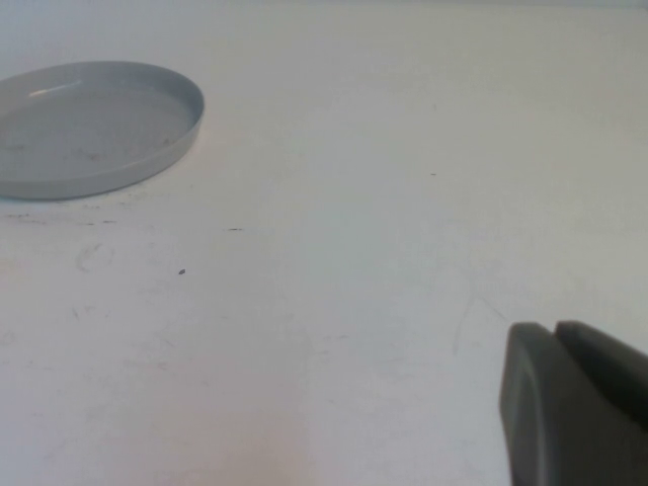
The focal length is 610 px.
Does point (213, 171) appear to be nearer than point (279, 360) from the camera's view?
No

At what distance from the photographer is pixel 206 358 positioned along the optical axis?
0.298m

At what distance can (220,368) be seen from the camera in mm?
294

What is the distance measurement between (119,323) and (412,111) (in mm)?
304

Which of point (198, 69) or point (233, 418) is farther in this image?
point (198, 69)

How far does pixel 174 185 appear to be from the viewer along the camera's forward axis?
40.9 cm

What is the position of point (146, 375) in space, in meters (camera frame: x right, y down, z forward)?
(-0.080, 0.059, 0.288)

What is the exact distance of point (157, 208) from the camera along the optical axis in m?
0.389

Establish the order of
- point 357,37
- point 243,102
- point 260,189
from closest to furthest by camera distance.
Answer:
point 260,189 < point 243,102 < point 357,37

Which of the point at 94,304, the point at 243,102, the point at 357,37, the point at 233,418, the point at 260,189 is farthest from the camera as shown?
the point at 357,37

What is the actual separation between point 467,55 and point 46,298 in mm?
456

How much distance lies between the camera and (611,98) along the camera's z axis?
53.8 centimetres

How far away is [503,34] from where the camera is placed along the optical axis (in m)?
0.648

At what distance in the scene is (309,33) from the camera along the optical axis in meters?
0.629

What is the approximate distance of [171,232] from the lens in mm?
371

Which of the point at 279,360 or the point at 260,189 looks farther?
the point at 260,189

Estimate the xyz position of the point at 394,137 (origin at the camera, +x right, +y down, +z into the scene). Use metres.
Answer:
(0.061, -0.087, 0.471)

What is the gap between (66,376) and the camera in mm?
286

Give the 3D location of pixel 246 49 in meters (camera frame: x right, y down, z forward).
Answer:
(-0.066, -0.194, 0.591)

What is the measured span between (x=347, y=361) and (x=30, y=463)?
0.474ft

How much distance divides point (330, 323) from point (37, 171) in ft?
0.800

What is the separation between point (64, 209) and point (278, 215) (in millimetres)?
134

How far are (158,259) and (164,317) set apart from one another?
0.047 metres
